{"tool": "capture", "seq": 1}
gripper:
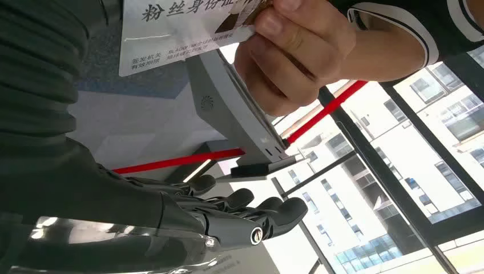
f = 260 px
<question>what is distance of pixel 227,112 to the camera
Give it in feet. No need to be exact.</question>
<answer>about 4ft</answer>
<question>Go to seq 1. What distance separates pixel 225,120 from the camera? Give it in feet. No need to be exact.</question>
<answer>about 4ft</answer>
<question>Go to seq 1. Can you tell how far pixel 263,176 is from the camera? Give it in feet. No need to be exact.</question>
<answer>about 4ft</answer>
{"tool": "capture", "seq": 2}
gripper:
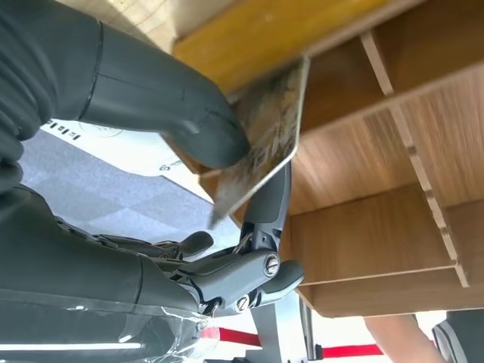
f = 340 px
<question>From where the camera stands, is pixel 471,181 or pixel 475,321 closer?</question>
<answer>pixel 471,181</answer>
